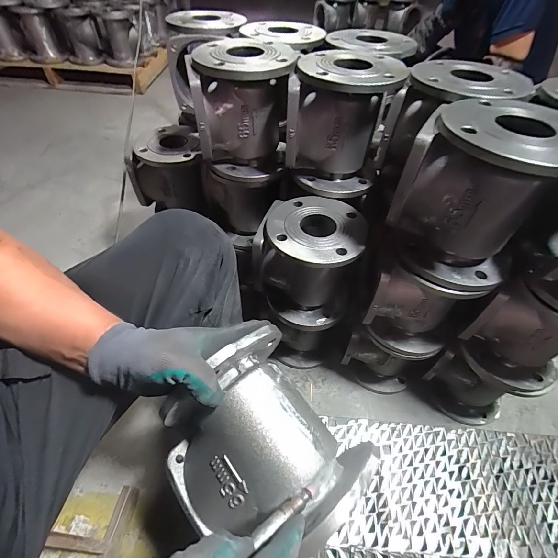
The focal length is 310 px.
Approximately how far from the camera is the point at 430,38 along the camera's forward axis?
1401 mm

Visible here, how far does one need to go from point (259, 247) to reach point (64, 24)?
7.394 feet

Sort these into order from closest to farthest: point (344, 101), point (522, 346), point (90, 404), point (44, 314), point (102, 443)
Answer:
point (44, 314) < point (90, 404) < point (344, 101) < point (522, 346) < point (102, 443)

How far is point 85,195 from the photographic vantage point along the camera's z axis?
128.8 centimetres

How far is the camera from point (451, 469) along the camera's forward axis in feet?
1.52

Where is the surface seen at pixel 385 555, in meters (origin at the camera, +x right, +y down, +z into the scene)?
(0.138, 0.360, 0.398)

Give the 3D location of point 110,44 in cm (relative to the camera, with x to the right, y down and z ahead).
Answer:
(-99.0, -137.5, 179.2)

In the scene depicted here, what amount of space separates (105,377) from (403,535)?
0.44 meters

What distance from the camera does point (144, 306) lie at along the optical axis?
36.6cm

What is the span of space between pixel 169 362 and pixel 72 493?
531 millimetres

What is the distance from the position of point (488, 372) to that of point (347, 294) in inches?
11.58

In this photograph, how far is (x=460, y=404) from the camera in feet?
2.29

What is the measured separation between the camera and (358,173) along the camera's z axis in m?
0.59

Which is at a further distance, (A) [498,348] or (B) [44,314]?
(A) [498,348]

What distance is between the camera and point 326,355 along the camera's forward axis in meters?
0.76

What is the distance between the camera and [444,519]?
0.42 metres

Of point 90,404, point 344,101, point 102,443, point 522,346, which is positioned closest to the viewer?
point 90,404

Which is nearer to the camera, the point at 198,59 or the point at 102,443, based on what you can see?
the point at 198,59

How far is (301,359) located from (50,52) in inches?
93.27

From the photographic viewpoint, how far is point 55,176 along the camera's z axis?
1347 mm

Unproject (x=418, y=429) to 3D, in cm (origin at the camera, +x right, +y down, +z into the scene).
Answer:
(22.5, 24.3, 49.4)

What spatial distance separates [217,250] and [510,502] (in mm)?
549

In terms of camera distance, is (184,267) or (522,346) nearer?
(184,267)
